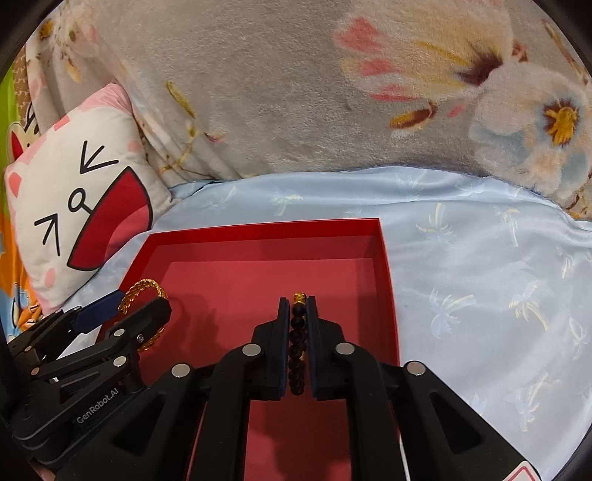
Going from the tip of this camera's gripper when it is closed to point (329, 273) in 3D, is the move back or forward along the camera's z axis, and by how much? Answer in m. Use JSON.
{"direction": "forward", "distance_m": 0.077}

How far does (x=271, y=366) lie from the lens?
2.71 inches

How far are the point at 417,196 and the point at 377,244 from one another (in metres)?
0.10

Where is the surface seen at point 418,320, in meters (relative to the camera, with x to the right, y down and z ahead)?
(0.097, 0.057, 0.159)

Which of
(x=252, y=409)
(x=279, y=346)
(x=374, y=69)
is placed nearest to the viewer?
(x=279, y=346)

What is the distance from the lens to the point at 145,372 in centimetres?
16.1

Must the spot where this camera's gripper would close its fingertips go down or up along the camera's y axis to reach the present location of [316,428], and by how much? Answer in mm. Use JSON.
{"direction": "down", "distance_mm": 86}

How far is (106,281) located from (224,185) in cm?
24.2

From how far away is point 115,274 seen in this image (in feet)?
0.86

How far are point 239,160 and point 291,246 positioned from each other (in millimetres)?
182

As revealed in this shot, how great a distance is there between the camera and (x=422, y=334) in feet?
0.50

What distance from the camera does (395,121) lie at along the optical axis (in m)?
0.20

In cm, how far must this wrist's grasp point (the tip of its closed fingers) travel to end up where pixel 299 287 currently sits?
7.3

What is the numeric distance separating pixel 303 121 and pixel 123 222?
0.30 metres

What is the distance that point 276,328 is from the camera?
8.8 cm

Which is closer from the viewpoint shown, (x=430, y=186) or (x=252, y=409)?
(x=252, y=409)

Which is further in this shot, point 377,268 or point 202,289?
point 202,289

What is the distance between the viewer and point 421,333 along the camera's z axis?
152mm

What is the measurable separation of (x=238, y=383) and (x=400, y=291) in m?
0.16

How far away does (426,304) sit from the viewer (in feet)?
0.54

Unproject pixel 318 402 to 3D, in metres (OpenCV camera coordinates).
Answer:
(0.014, 0.107, 0.134)

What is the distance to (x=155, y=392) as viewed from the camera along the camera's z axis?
0.157ft

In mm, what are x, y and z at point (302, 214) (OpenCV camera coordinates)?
(6, -39, 254)

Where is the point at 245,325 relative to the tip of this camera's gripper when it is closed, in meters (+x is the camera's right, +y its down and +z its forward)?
(-0.046, 0.029, 0.057)

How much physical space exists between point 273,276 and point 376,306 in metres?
0.10

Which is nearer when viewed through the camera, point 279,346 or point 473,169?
point 279,346

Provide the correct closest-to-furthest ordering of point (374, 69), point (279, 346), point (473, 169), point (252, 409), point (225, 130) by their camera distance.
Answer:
point (279, 346) → point (252, 409) → point (374, 69) → point (473, 169) → point (225, 130)
